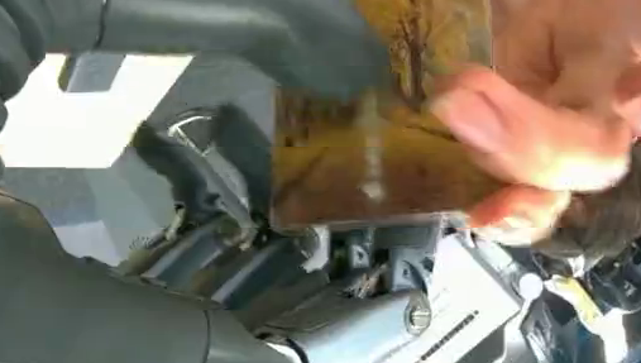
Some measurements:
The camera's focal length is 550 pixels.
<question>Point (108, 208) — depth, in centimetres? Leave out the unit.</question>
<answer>162.8</answer>
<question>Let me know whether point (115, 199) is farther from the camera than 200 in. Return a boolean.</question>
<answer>False</answer>
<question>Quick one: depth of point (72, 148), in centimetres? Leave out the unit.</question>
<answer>64.6</answer>
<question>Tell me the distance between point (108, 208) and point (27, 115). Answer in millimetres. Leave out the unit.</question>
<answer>1123</answer>
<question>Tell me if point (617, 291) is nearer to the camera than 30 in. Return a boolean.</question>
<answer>False</answer>
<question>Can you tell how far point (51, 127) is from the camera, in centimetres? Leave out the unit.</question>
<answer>59.4</answer>
